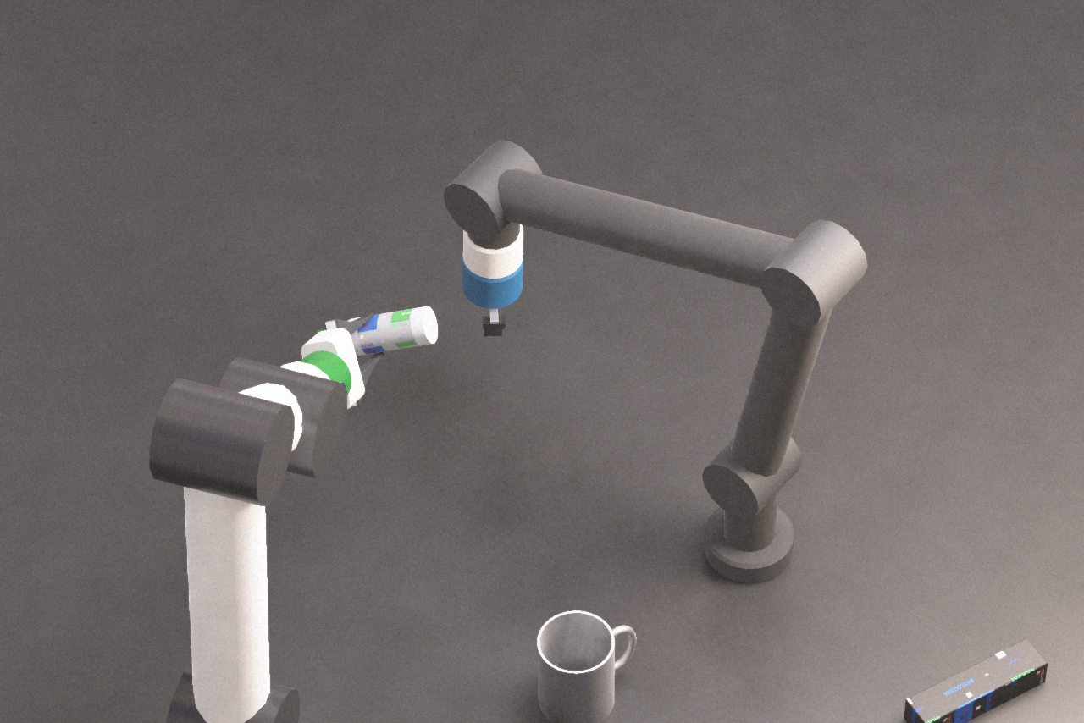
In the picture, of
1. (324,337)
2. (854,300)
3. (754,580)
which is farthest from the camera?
(854,300)

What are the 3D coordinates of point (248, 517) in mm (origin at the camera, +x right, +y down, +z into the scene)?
(-304, 162, 4030)

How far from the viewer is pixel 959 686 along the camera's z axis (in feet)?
14.681

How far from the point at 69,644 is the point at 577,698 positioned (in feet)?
2.016

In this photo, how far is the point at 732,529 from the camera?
459.3 cm

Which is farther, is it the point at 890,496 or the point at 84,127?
the point at 84,127

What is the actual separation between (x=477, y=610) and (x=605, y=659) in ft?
0.794

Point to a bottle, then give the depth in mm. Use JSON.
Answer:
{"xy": [395, 331], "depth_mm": 4453}

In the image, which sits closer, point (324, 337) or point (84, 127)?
point (324, 337)

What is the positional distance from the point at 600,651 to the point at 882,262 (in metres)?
0.744

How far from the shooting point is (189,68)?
17.050 ft

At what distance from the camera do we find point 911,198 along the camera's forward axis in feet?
16.488

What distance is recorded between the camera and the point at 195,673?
420.7cm

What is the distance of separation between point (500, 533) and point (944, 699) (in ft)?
1.914

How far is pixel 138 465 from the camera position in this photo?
4754 millimetres

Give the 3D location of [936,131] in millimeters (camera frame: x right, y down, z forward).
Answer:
(517, -302, 5103)

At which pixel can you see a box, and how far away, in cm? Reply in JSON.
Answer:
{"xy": [979, 687], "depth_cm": 447.4}

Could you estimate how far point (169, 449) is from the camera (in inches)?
155.94

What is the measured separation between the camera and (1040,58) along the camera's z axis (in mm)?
5187
